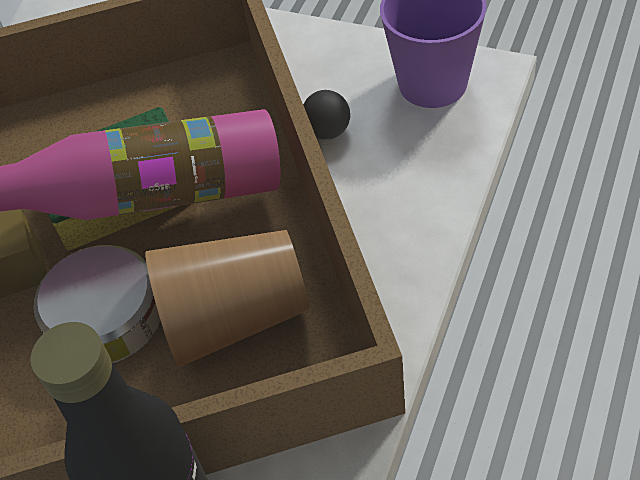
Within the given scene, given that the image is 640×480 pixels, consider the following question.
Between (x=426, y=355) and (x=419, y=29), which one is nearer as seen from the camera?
(x=426, y=355)

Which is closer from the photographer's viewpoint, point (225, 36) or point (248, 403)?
point (248, 403)

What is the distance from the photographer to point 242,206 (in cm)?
73.5

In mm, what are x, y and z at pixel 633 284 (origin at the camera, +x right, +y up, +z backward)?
(579, -82, -1750)

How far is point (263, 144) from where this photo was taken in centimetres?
66.5

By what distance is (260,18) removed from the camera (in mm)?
755

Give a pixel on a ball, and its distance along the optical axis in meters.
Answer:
[327, 114], 0.741 meters

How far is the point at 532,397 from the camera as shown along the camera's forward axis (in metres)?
1.634

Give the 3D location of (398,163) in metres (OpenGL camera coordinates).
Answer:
(0.062, 0.060, -0.749)

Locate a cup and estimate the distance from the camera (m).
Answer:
(432,61), 0.729 m

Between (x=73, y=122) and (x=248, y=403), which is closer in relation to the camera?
(x=248, y=403)

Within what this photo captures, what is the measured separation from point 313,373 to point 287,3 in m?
1.888

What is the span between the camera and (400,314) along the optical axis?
0.666 meters

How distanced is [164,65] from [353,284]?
0.342 meters

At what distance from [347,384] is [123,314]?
0.171m

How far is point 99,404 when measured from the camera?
1.351 feet

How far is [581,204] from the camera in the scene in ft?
6.141

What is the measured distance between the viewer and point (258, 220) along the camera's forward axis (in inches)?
28.53

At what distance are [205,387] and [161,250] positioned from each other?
0.322 feet
